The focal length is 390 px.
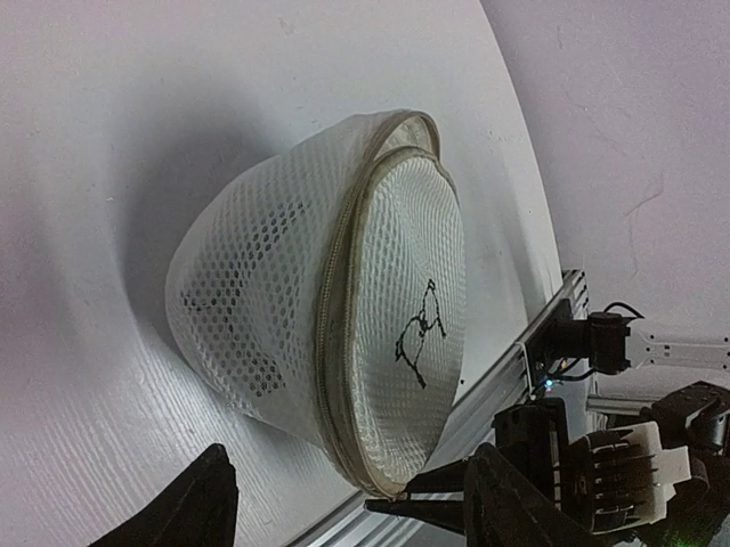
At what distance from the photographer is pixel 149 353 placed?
8.72 inches

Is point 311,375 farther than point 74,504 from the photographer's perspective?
No

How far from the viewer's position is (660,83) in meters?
0.46

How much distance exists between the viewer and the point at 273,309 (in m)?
0.15

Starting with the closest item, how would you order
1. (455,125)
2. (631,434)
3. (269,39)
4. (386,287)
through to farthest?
(631,434) < (386,287) < (269,39) < (455,125)

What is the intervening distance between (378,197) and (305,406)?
0.08 meters

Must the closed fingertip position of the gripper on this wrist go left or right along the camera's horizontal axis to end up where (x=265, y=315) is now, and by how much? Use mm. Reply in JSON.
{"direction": "left", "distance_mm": 35}

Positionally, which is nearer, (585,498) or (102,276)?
(585,498)

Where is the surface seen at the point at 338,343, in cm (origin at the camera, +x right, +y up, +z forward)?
(-0.6, -2.6, 13.1)

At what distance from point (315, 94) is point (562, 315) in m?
0.54

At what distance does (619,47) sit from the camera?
1.589 ft

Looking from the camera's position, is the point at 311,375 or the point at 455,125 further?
the point at 455,125

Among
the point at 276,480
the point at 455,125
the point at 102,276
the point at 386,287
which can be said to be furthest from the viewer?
the point at 455,125

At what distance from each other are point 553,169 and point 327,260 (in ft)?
2.21

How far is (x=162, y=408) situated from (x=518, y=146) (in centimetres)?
61.2

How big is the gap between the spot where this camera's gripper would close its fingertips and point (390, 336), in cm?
7.4

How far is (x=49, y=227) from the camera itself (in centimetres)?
18.4

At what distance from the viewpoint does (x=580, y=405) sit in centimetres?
68.9

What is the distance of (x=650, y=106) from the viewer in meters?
0.49

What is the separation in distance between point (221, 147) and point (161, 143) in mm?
46

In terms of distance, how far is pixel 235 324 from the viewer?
0.17 metres

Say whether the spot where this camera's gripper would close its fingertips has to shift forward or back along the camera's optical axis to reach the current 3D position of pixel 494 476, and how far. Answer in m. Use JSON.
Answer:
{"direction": "back", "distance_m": 0.018}

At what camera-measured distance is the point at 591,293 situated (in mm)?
679

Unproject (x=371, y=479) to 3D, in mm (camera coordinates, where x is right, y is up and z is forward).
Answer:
(6, -85, 141)

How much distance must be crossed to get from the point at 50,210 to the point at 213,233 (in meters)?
0.12

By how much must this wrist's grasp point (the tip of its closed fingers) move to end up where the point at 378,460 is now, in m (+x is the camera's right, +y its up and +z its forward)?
(0.010, -0.027, 0.053)

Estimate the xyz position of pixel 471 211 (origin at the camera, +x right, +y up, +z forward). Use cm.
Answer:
(14.5, 7.0, 46.9)
